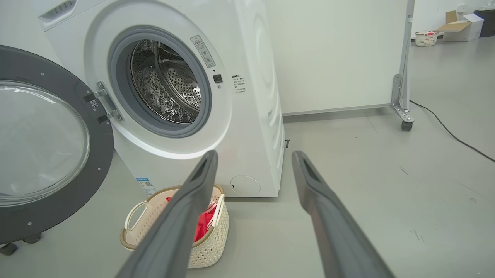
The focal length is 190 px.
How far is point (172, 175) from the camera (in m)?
0.685
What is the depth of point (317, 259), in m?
0.470
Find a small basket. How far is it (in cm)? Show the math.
Pixel: (426, 38)
Opposite edges: (415, 38), (436, 38)
Size in pixels = 436 - 415 = 21 px
Physical size ≈ 22.2 cm
Distance from the camera = focal length × physical size / size in pixels = 190 × 22.2 / 21 = 200.9 cm
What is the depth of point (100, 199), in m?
0.892
